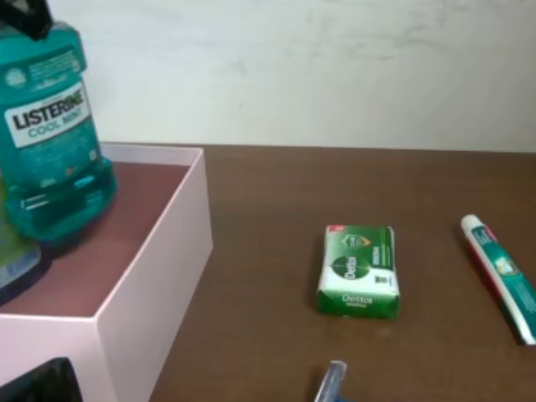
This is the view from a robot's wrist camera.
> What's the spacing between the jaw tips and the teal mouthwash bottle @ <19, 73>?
It measures 0.27 m.
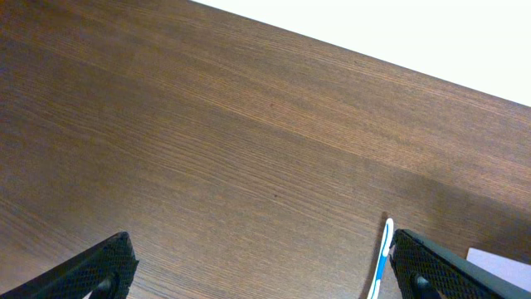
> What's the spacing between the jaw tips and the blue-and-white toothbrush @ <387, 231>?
It measures 0.32 m.
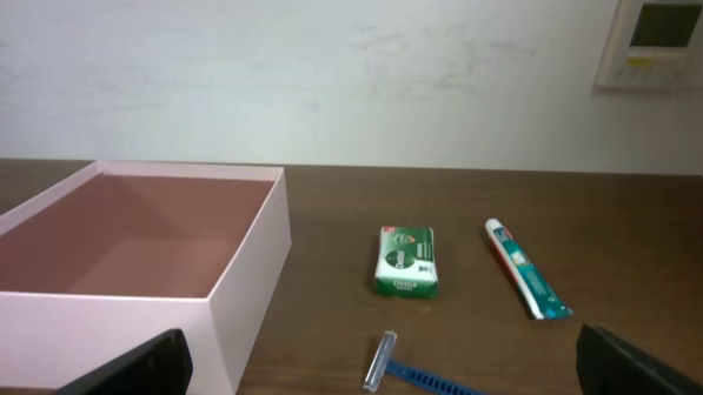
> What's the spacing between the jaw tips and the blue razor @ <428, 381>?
It measures 0.20 m.
